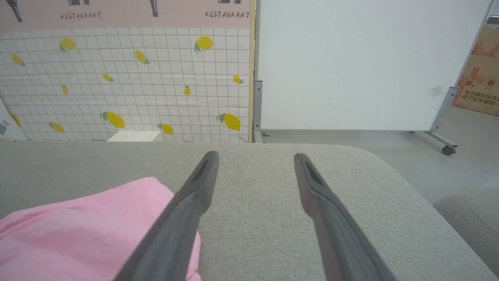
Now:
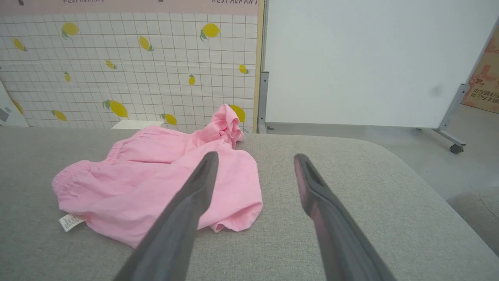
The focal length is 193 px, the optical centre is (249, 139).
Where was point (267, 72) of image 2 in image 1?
[261, 81]
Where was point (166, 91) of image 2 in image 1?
[162, 102]
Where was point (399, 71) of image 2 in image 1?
[388, 77]
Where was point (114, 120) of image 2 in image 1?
[111, 131]
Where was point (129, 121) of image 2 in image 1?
[126, 132]
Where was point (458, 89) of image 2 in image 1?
[447, 93]
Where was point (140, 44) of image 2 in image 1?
[136, 57]
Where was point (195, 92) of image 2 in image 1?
[190, 102]
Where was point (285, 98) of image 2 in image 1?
[280, 105]
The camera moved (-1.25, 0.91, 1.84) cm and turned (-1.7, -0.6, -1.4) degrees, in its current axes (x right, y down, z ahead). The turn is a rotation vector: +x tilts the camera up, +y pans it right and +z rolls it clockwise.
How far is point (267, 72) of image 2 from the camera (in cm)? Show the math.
In image 1: (261, 81)
Lens distortion: small
Corrected for the turn = (261, 81) rotated by (1.7, 0.6, 1.4) degrees = (265, 75)
Parallax in y = 75 - 72 = 3 px, too small to triangulate
Estimated depth ~ 101.6 cm
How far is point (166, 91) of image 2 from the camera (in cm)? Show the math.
In image 1: (162, 102)
Lens distortion: small
Corrected for the turn = (162, 102) rotated by (1.7, 0.6, 1.4) degrees = (165, 94)
Parallax in y = 94 - 91 = 3 px, too small to triangulate
Estimated depth ~ 89.8 cm
